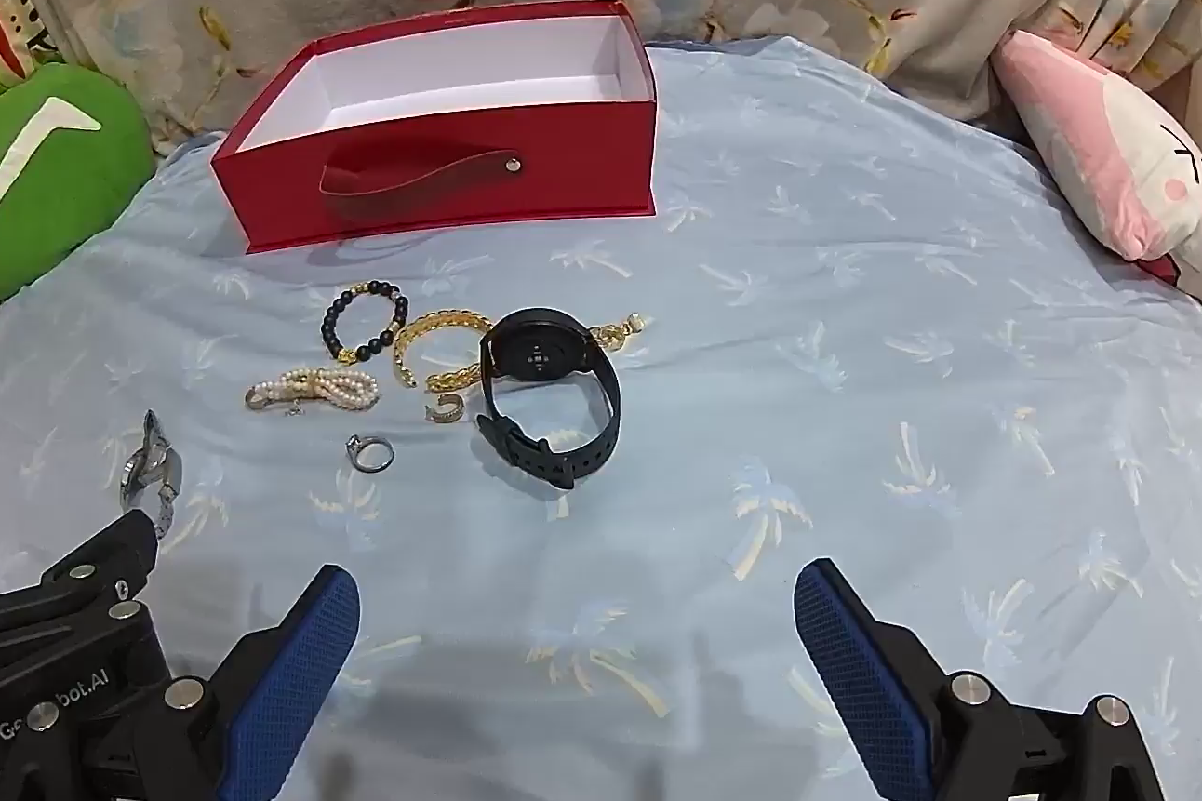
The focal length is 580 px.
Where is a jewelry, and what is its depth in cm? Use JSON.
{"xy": [370, 347], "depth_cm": 31.0}
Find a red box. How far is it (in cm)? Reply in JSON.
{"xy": [500, 112], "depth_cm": 33.0}
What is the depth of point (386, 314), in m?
0.33
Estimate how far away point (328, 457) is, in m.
0.26
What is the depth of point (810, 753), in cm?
16.7
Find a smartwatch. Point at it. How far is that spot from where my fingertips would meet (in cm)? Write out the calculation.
Where the fingertips would meet: pixel (583, 574), depth ≈ 12.9 cm
Smartwatch: pixel (536, 342), depth ≈ 26.9 cm
Ahead = object depth - fingertip depth = 26.9 - 12.9 = 14.0 cm
Right of the fingertips ≈ -2.1 cm
Down from the fingertips ≈ -7.0 cm
Distance = √(ahead² + right² + down²) = √(14.0² + (-2.1)² + (-7.0)²) = 15.8 cm
